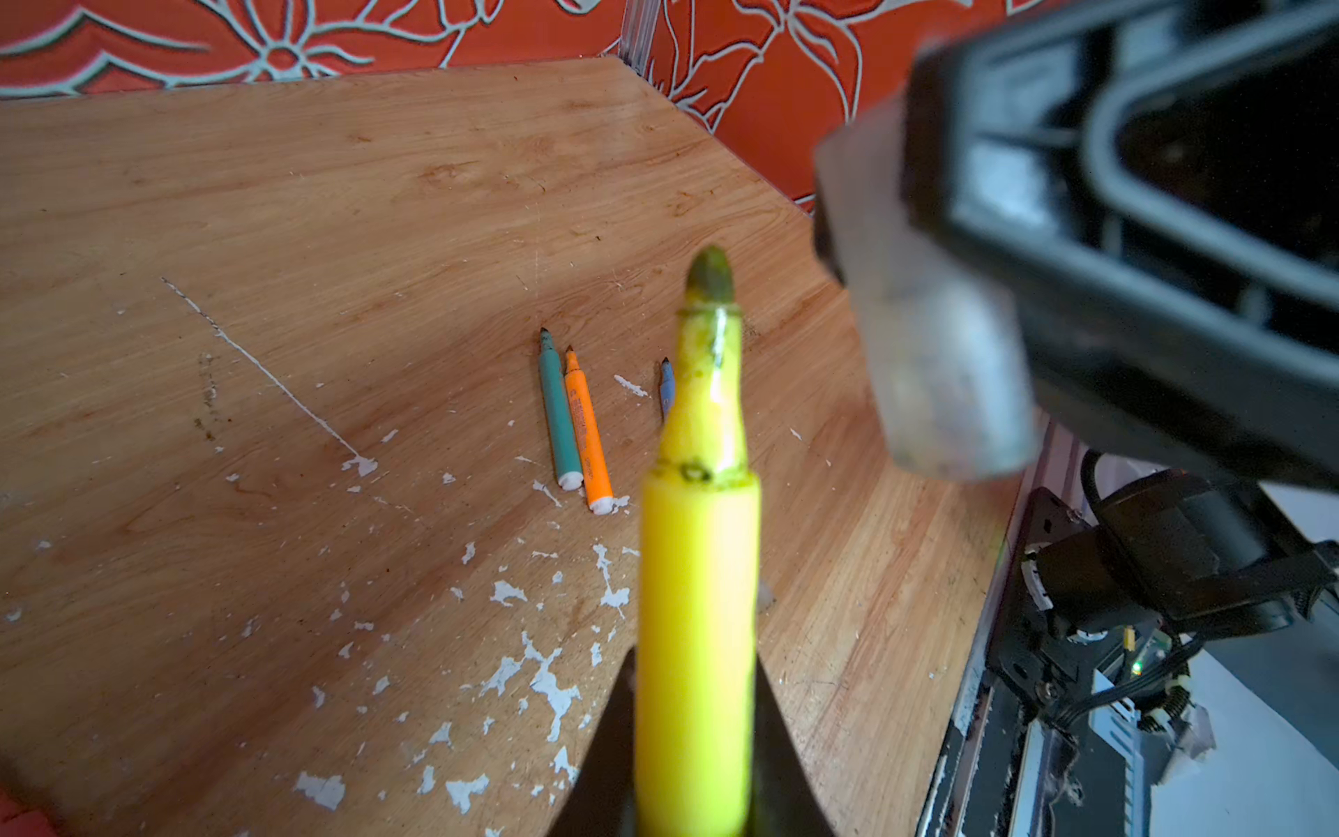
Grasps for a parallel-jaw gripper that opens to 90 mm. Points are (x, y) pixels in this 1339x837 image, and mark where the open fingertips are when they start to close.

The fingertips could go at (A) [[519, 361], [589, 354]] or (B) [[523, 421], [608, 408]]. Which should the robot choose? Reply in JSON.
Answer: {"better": "B", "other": "off_balance"}

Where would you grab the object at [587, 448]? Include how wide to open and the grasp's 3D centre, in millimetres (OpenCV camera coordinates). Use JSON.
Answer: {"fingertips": [[529, 419], [604, 412]], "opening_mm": 52, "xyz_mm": [-77, 8, 322]}

